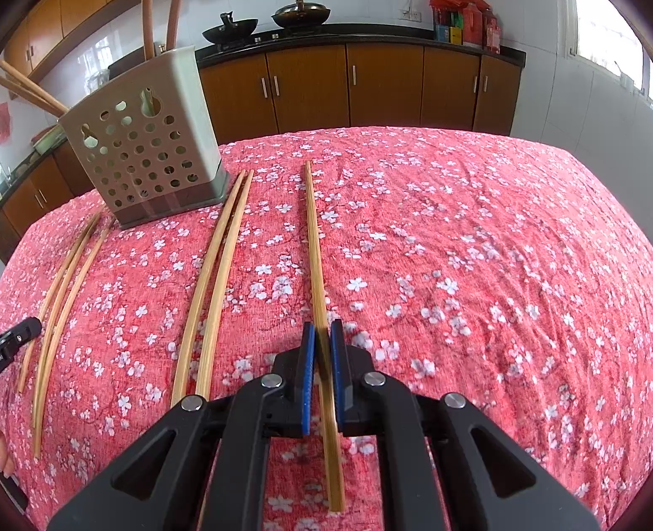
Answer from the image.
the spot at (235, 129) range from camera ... 1.132 meters
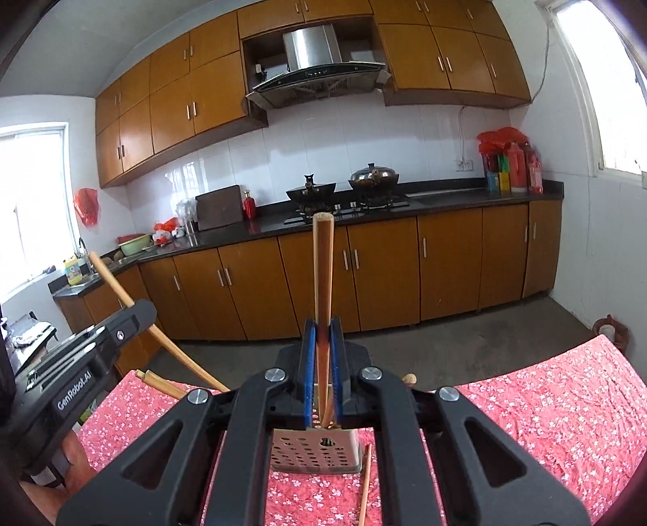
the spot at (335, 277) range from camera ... 1.369 meters
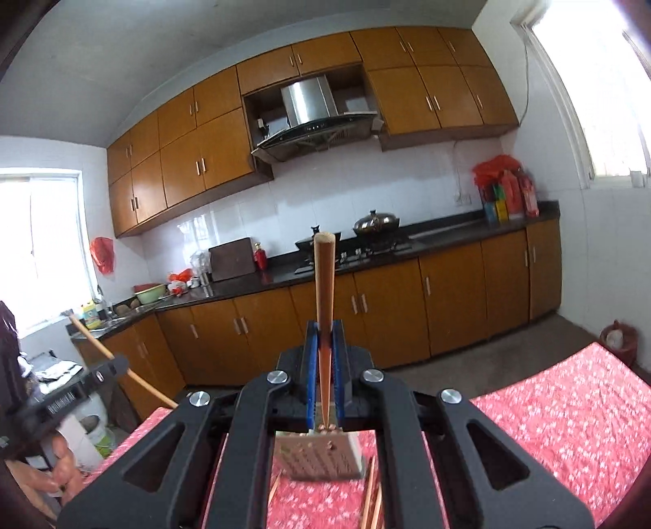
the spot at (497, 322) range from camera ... 1.331 meters
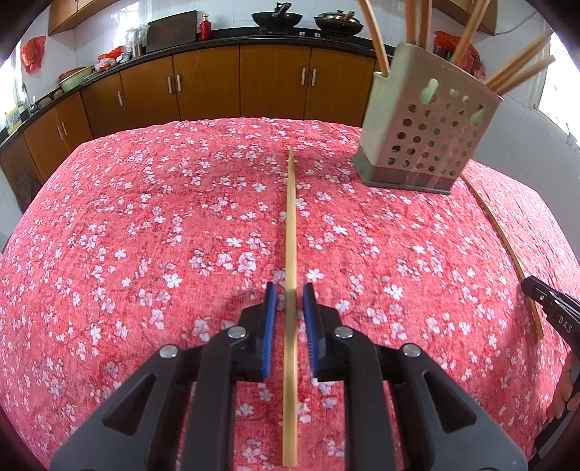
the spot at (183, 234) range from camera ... 0.149 meters
